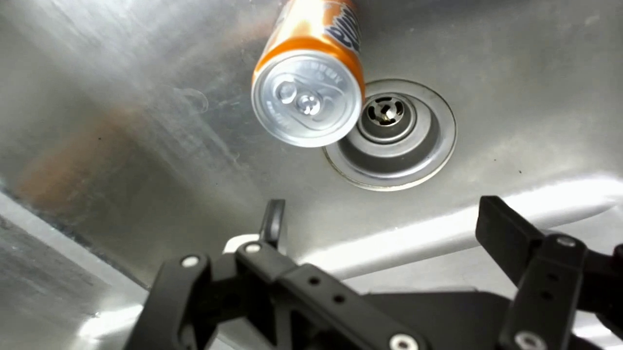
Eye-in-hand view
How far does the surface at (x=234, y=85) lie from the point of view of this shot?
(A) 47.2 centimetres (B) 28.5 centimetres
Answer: (B)
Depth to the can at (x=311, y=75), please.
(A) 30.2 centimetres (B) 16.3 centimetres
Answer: (B)
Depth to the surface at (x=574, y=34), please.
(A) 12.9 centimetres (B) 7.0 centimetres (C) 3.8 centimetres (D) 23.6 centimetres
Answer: (D)
